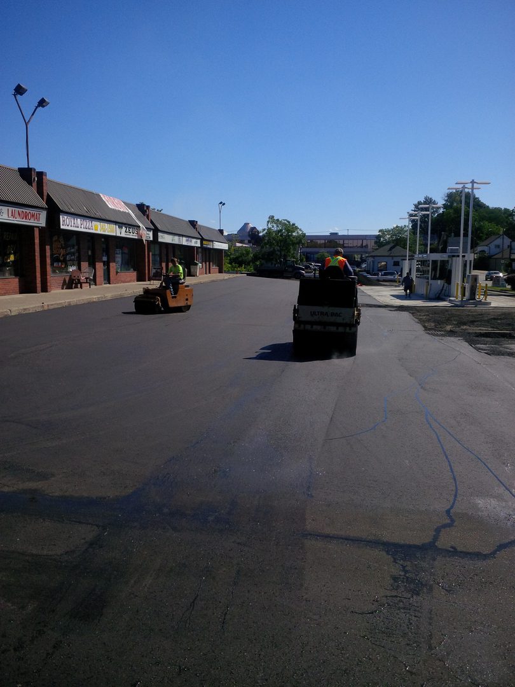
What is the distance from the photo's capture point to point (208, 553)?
4.16 m

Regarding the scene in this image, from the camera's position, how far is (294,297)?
3309cm

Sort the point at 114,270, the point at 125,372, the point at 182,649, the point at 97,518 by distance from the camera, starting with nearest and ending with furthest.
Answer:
the point at 182,649 < the point at 97,518 < the point at 125,372 < the point at 114,270

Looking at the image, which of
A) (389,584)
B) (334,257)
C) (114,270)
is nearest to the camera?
(389,584)

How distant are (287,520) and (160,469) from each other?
5.16 feet

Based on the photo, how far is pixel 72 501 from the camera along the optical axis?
5.02 m

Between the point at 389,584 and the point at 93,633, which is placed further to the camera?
the point at 389,584

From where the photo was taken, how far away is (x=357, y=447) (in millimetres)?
6672

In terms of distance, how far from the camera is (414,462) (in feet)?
20.4

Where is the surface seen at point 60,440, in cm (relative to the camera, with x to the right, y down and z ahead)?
(-215, 106, 669)

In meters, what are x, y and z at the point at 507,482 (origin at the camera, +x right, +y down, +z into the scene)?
(2.33, 1.30, 5.72)

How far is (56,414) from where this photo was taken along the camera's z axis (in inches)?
305

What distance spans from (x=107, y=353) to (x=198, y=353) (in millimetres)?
1869

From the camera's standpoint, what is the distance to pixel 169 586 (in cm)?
373

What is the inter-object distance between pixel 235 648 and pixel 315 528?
1.58 m

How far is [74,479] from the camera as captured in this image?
5527mm

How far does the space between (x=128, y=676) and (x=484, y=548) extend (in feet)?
8.77

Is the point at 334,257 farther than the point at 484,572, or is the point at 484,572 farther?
the point at 334,257

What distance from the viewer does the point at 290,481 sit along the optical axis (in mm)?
5613

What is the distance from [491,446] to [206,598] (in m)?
4.37

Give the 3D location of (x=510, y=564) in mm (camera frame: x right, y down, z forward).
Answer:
(1707, 1492, 4141)

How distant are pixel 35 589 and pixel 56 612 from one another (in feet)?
1.05

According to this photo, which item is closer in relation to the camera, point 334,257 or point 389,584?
point 389,584
